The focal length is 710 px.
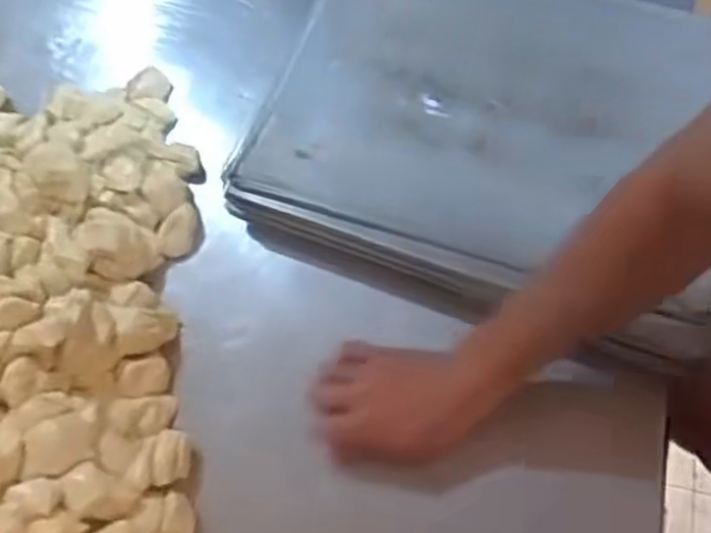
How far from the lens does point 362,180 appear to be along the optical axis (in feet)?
2.198

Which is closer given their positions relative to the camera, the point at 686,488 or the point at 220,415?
the point at 220,415

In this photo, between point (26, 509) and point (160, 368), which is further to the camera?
point (160, 368)

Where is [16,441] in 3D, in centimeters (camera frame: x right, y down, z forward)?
(-26.5, 13.4, 59.6)

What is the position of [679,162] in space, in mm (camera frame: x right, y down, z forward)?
(206, -66, 440)

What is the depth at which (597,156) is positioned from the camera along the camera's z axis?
66.0cm

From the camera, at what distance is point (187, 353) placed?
69.5 centimetres

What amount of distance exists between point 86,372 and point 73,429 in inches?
2.13

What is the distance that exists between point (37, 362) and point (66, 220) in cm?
14.0

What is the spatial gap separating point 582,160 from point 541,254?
4.21 inches

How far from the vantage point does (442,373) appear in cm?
60.9

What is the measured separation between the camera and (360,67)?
0.718m

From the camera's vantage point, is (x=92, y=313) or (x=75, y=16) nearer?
(x=92, y=313)

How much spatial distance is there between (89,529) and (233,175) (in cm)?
31.5

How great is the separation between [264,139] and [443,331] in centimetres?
25.3

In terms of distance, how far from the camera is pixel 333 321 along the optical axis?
69.4cm

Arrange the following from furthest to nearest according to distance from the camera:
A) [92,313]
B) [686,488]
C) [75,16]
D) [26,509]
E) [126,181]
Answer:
[686,488] → [75,16] → [126,181] → [92,313] → [26,509]

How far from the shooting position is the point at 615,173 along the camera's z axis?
0.652 metres

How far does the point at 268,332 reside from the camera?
2.292 feet

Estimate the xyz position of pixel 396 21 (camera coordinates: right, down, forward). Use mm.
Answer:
(44, -261, 736)

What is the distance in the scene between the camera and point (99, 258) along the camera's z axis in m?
0.669

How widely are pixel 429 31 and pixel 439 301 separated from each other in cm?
28.6

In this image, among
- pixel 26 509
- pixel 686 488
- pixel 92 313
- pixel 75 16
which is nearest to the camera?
pixel 26 509
